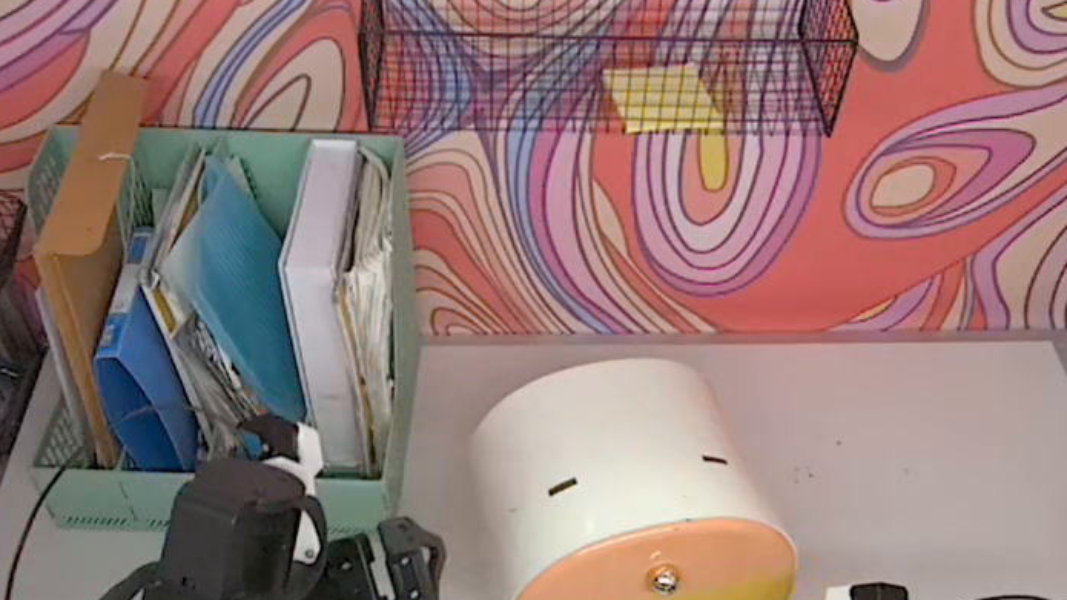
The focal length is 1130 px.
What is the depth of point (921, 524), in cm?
109.2
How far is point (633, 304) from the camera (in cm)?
123.6
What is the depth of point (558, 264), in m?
1.195
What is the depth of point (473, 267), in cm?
119.9
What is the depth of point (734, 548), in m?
0.770
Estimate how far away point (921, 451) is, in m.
1.132
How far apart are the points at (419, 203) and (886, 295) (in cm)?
52.0
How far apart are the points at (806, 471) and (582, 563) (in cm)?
42.4
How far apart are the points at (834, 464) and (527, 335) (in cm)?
36.2
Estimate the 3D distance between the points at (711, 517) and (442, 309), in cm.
54.3
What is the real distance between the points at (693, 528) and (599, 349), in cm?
51.4
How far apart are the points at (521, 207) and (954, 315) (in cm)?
50.5
